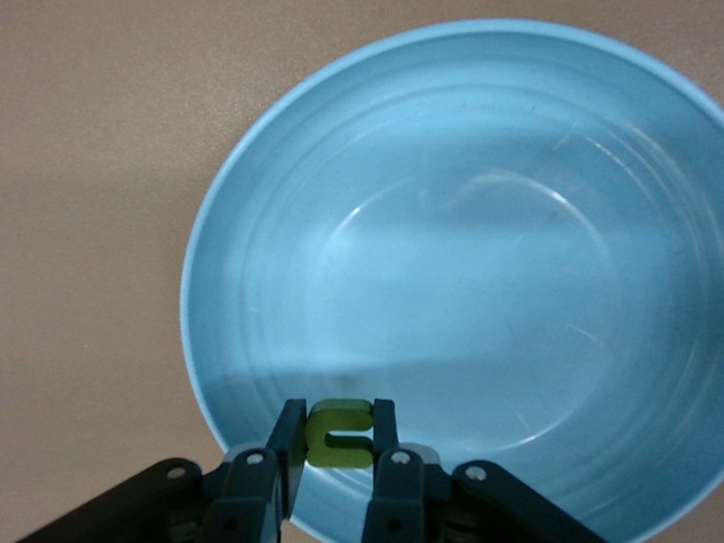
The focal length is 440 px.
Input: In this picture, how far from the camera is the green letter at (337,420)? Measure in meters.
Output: 0.145m
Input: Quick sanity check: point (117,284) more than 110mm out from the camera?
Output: yep
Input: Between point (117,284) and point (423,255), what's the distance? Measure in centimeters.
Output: 12.8cm
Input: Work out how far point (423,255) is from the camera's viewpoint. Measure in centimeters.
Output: 16.1cm
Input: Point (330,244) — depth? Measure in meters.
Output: 0.164m
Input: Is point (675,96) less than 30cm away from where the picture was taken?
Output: yep
